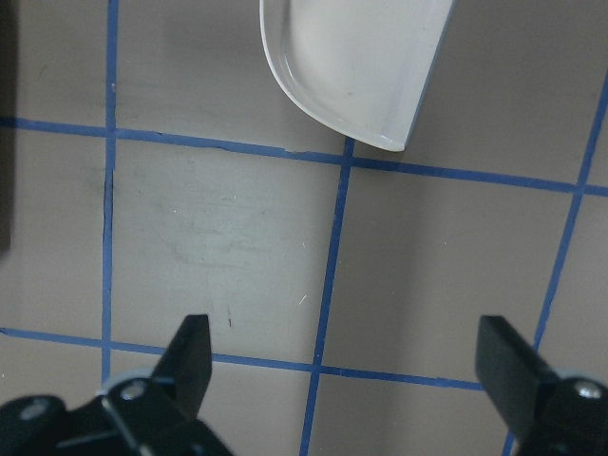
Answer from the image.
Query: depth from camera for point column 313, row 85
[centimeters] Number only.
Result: 41.1
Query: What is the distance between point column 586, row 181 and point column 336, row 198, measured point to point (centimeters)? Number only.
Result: 25.6
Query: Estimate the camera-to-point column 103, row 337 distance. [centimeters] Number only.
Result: 46.3
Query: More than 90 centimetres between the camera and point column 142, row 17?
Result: nope
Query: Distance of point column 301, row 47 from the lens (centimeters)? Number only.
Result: 40.5
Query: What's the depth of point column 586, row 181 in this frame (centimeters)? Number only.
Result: 44.7
